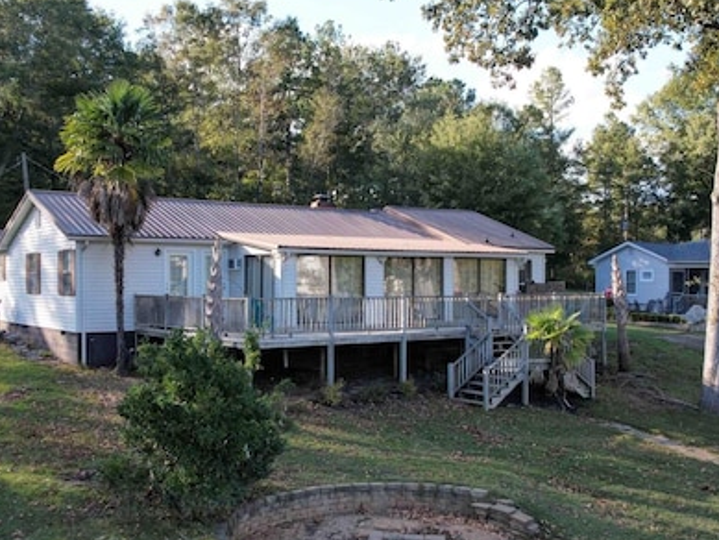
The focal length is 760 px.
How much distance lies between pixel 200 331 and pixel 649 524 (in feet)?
19.7

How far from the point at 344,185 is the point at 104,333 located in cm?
2830

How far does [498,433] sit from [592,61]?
900 centimetres

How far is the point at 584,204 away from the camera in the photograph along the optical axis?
5461 cm

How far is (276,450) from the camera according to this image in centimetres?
798

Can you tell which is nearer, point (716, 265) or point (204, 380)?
point (204, 380)

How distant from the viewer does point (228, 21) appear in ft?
145

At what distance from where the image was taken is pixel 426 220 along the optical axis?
2558 centimetres

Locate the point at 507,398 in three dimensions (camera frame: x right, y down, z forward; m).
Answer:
(3.33, 2.92, 17.45)

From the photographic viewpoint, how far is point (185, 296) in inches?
658

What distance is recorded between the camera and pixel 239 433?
761 centimetres

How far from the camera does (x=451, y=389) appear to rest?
17.1m

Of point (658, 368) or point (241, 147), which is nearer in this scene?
point (658, 368)

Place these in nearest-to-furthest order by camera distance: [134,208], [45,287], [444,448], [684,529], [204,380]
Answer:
1. [204,380]
2. [684,529]
3. [444,448]
4. [134,208]
5. [45,287]

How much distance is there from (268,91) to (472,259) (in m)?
23.8

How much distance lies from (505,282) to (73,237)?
12914 millimetres

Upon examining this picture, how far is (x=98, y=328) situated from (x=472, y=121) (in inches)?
1072

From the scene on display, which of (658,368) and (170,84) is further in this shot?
(170,84)

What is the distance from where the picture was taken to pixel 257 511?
865 cm

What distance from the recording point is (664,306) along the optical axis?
37.9 m

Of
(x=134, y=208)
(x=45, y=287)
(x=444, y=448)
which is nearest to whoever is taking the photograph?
(x=444, y=448)

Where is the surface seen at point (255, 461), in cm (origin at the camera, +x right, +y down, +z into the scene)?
(-108, 199, 783)

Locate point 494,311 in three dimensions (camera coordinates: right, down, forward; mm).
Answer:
(3223, 1010, 18576)
